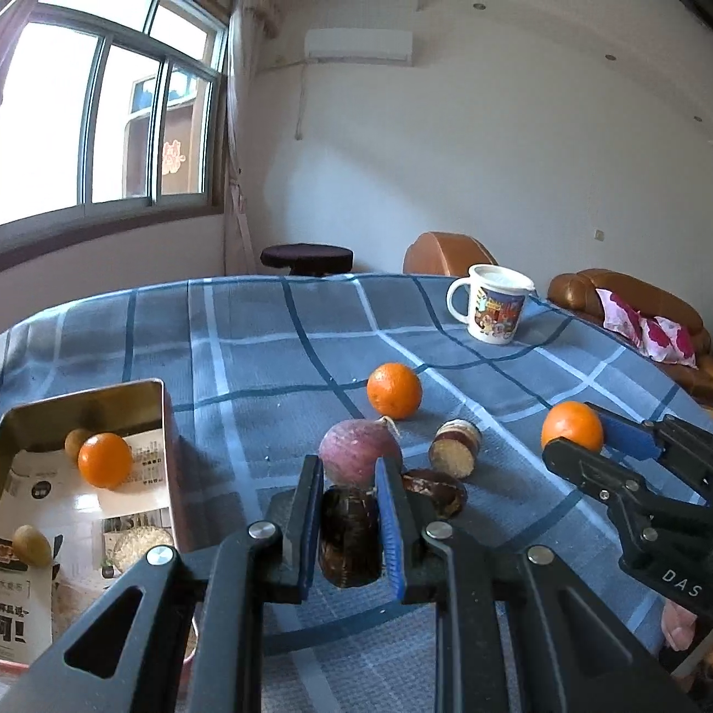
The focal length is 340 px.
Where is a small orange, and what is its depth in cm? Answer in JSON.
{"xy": [392, 387], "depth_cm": 26.4}
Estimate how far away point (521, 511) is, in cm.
19.4
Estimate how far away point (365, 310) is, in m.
0.455
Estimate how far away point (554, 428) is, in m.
0.142
